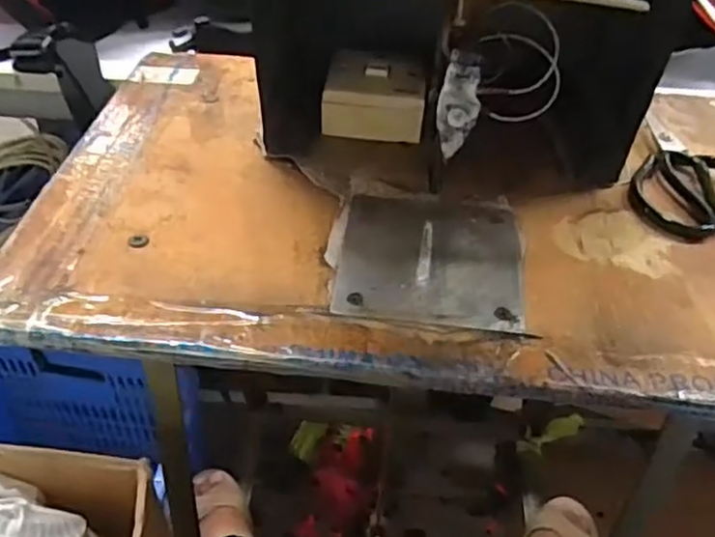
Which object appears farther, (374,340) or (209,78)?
(209,78)

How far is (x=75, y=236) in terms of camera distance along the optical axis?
49.1 centimetres

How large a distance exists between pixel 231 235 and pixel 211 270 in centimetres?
4.0

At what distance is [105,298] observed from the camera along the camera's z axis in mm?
447

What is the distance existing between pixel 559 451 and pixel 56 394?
2.809 feet

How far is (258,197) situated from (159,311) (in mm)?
134

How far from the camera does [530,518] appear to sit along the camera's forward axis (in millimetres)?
933

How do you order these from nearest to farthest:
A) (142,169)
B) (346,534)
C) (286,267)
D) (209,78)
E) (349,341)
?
(349,341) → (286,267) → (142,169) → (209,78) → (346,534)

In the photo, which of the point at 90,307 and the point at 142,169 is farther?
the point at 142,169

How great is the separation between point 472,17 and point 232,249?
0.30 metres

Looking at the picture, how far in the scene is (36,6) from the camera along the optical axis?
78.2 cm

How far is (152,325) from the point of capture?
43.0 cm

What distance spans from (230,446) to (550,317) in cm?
72.5

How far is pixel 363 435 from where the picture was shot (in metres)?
1.18

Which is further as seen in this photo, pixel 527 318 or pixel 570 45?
pixel 570 45

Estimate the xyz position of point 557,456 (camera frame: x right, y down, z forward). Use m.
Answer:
(0.355, 0.334, 1.212)

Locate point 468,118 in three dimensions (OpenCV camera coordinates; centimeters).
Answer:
(5.7, -7.8, 35.3)

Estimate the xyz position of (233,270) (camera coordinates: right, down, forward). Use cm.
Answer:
(-8.5, 0.2, 47.0)

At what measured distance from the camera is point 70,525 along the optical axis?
541 millimetres

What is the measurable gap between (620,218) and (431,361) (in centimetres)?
21.9

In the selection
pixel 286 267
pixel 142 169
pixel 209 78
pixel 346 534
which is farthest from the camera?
pixel 346 534

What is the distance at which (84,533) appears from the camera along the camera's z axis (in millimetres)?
549

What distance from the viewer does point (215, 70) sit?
2.258ft
